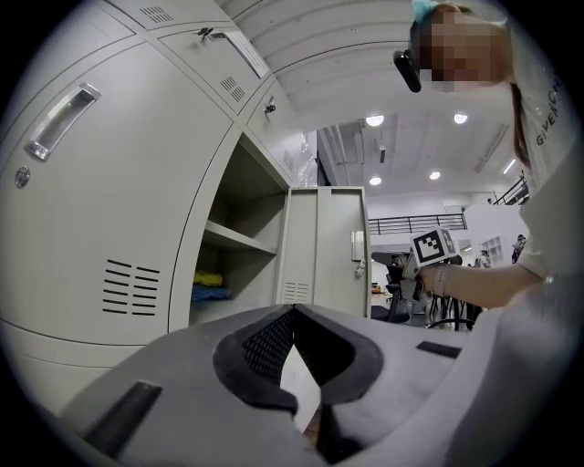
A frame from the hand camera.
(1) Is the surface at <249, 129> further back in the scene than the surface at <343, 305>?
Solution: no
(2) Which is nearer to us in this shot, the surface at <181, 297> or the surface at <284, 190>?
Solution: the surface at <181, 297>
(3) Which of the surface at <295, 131> or the surface at <409, 180> is the shorter distance from the camera?
Solution: the surface at <295, 131>
(4) Depth reading at the surface at <320, 220> in inches?
Solution: 16.7 in
(5) how far the surface at <284, 190> from the surface at <249, 129>
(in inches)
Solution: 9.2 in
